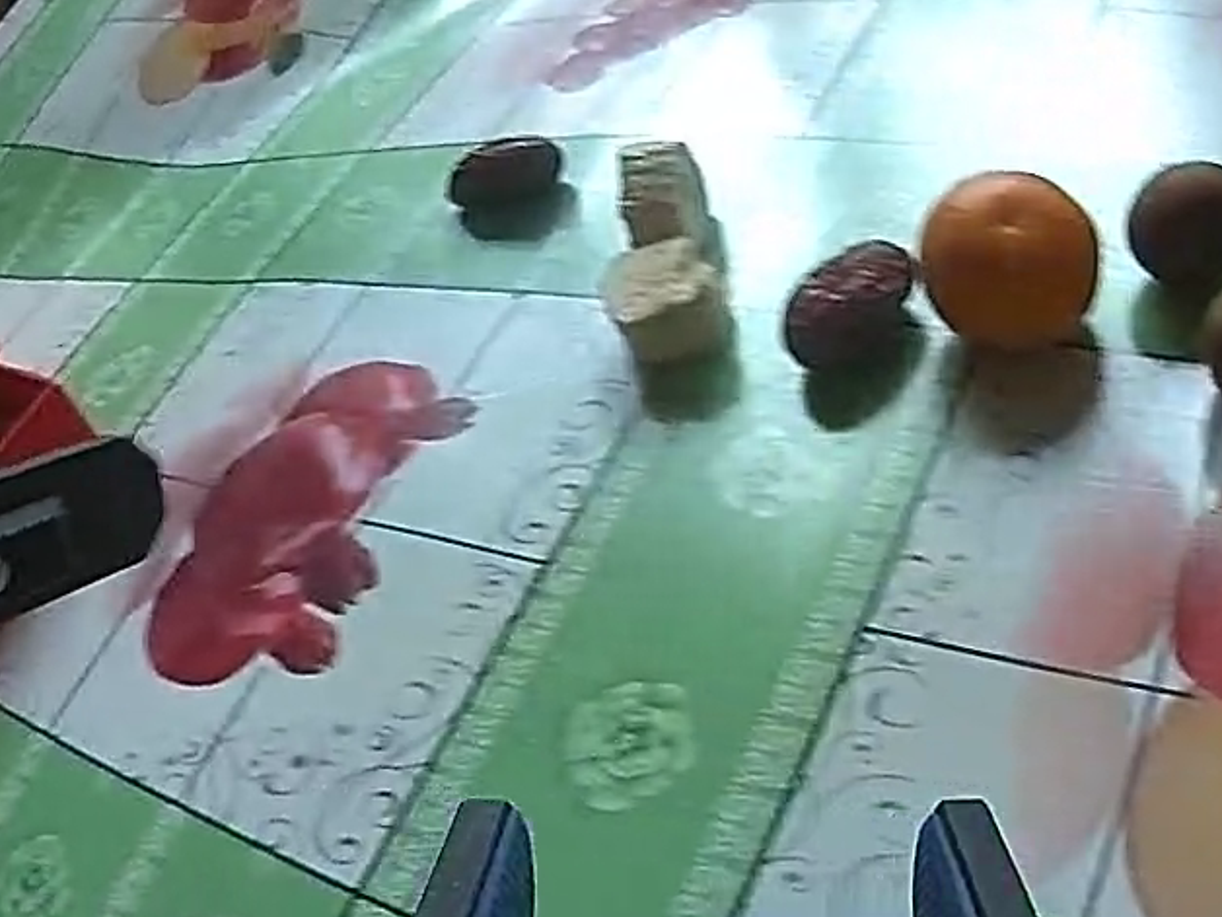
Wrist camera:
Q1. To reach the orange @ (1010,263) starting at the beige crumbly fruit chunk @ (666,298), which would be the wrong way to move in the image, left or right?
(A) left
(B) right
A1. (A)

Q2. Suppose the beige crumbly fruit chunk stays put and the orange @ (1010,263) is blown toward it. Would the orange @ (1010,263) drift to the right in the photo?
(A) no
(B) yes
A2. (A)

